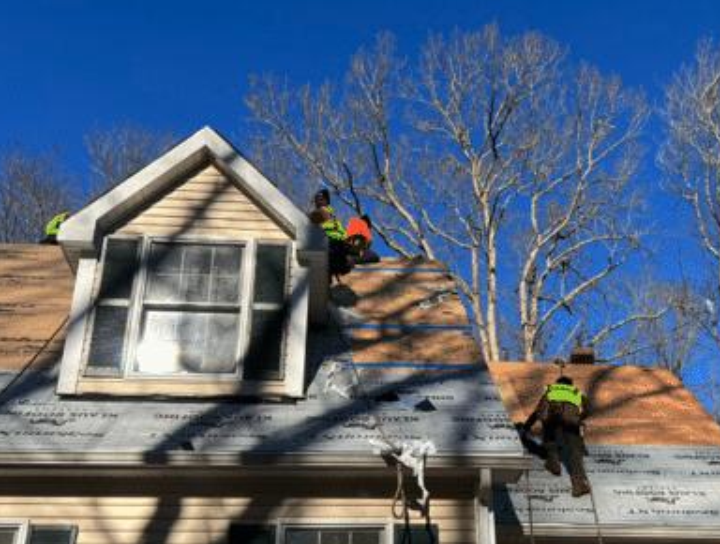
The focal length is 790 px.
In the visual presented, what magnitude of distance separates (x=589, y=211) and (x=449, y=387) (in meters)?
16.2

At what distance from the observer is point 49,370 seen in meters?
8.13

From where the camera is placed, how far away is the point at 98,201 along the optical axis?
8525mm

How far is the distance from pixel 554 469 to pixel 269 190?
14.1 ft

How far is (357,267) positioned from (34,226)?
60.4 ft

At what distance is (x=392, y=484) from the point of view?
6759 millimetres

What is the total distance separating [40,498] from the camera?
6.77 meters

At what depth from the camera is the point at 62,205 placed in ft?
86.9

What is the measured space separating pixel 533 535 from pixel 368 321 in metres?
3.21

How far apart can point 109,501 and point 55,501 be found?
1.46 feet

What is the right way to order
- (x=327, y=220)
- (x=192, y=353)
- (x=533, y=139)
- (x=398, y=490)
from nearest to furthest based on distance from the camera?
(x=398, y=490) → (x=192, y=353) → (x=327, y=220) → (x=533, y=139)

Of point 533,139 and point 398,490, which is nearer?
point 398,490

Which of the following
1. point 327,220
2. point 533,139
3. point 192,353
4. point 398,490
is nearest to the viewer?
point 398,490

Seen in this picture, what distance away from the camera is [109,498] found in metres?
6.76

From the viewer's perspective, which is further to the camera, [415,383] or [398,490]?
[415,383]

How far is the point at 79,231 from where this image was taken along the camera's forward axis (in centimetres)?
840

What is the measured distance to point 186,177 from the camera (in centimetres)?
887

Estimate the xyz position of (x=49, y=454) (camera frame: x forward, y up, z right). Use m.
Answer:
(6.57, -1.49, -2.50)

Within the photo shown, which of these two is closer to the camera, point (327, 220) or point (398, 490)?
point (398, 490)

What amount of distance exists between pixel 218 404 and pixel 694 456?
5.42 meters

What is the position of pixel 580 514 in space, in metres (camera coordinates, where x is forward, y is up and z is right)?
(7.59, -2.44, 2.21)

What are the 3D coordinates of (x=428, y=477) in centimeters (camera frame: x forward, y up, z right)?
(671, -179, 59)

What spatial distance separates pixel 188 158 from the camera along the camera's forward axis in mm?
8746
